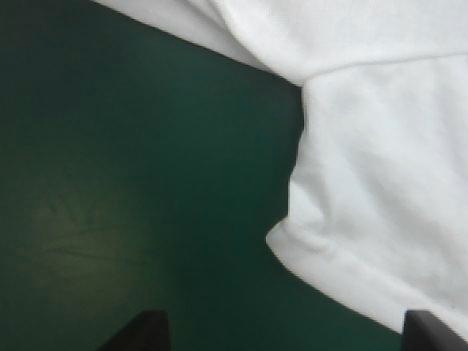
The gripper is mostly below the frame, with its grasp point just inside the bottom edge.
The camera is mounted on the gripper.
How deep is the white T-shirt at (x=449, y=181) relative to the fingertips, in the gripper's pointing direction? 87 mm
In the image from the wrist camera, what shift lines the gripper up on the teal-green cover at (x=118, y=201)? Left by 67 mm, then up by 7 mm
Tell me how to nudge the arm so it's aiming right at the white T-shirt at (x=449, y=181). Right by 65 mm, then up by 15 mm
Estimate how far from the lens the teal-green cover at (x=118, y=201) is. 199 mm
